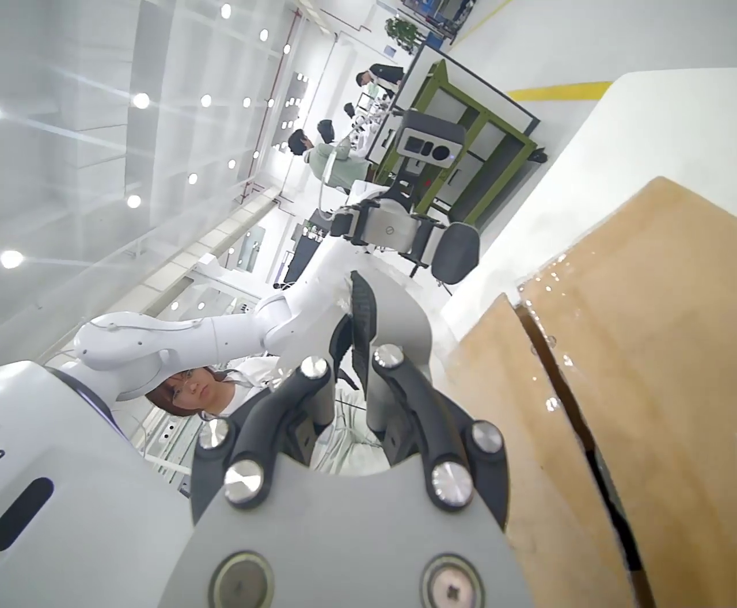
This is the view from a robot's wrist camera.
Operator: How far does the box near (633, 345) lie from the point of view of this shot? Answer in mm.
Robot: The camera is 136 mm from the box near (633, 345).
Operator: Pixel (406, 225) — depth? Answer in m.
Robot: Roughly 0.289 m.
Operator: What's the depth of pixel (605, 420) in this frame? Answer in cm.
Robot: It's roughly 13.4 cm from the lens.
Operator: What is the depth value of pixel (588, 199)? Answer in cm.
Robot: Roughly 38.1 cm from the viewpoint.
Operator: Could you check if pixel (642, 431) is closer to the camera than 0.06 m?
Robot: No
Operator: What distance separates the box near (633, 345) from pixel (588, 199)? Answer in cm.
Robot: About 35.7 cm apart.
